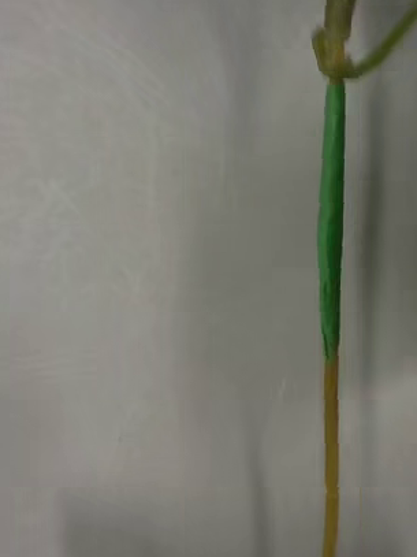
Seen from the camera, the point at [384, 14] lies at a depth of 4.3 inches.
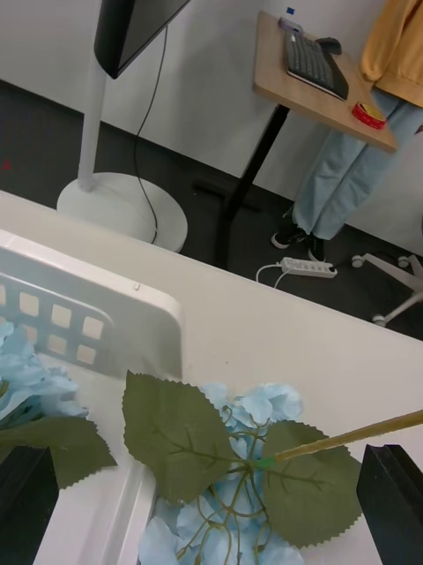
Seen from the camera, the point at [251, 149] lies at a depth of 73.0 inches.
